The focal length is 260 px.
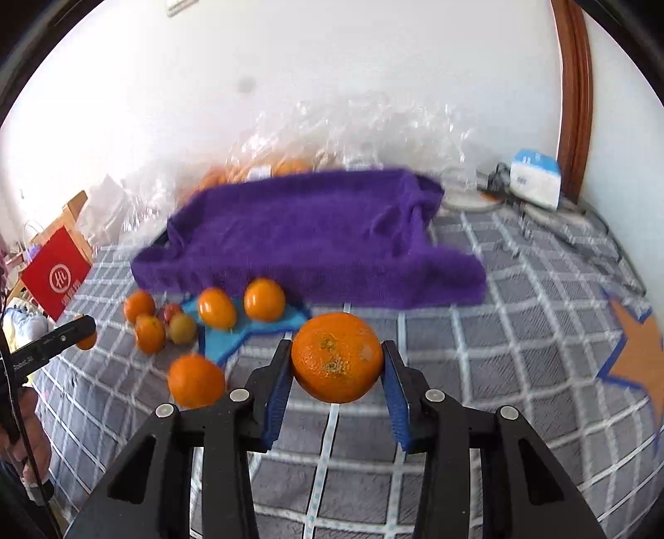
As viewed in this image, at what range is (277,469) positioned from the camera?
116 mm

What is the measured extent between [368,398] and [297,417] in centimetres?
4.6

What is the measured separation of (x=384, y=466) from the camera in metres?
0.11

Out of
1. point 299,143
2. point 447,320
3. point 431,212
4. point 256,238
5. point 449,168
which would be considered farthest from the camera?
point 299,143

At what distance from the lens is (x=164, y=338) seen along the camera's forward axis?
188mm

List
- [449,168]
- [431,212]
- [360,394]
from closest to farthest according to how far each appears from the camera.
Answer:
1. [360,394]
2. [431,212]
3. [449,168]

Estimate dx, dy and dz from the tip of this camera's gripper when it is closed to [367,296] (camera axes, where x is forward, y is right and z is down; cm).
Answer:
(6.7, 2.3, -2.5)

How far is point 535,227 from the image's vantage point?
249 millimetres

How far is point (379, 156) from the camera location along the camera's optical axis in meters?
0.36

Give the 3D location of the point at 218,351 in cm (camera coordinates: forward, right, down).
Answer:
(18.7, -9.6, 5.7)

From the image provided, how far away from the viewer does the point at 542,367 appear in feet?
0.42

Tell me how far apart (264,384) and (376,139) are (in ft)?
1.33

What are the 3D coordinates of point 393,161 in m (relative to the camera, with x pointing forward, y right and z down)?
(0.361, 0.087, -0.187)

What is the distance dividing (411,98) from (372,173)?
215 millimetres

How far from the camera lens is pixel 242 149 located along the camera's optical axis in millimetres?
421

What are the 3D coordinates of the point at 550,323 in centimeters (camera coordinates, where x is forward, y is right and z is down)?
(14.6, 16.7, 3.3)

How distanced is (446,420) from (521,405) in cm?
10.8

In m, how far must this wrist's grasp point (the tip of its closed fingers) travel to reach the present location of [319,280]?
0.08

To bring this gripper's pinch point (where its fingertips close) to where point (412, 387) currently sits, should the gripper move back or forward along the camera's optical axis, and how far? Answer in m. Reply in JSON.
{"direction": "back", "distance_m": 0.051}

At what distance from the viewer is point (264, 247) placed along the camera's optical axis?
0.27 metres

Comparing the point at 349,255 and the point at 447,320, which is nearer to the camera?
the point at 447,320

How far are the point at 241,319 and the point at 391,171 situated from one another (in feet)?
0.86

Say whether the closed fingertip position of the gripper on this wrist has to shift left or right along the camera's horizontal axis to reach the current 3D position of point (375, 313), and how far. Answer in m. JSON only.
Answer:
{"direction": "right", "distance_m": 0.028}

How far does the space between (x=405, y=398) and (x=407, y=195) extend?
235 mm

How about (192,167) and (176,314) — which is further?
(192,167)

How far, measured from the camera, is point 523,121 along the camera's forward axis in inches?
13.21

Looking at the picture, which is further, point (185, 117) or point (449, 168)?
point (185, 117)
